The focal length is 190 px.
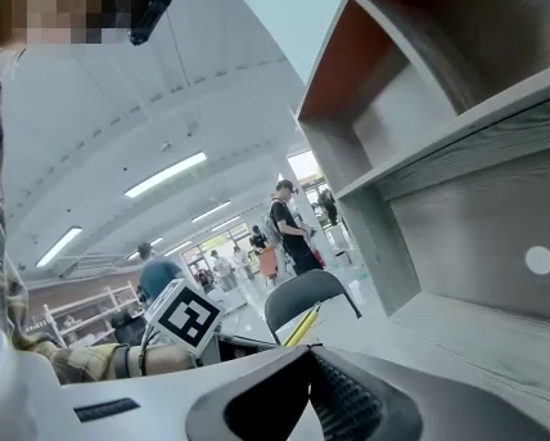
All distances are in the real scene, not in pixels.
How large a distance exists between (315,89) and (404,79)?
0.549 ft

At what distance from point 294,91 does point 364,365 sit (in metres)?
3.12

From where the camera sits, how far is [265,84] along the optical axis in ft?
7.38

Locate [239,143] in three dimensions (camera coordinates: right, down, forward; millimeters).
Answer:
(-633, -1340, 3380)

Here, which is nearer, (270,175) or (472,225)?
(472,225)

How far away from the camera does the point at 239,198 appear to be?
4.51 m

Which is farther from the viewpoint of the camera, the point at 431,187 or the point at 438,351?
the point at 431,187

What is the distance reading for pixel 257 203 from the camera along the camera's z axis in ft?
15.03

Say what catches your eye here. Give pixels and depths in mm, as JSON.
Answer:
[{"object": "chair", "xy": [306, 298], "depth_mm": 944}]

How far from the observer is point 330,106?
0.42 metres

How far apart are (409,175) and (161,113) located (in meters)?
2.50

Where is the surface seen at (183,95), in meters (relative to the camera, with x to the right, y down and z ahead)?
(-1.006, -1.328, 1.908)

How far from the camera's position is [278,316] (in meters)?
0.92

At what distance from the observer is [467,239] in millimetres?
255

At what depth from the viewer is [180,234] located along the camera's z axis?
4.36 meters

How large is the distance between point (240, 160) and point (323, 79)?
3595mm

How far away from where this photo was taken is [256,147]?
12.353 feet

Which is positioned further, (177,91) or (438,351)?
(177,91)
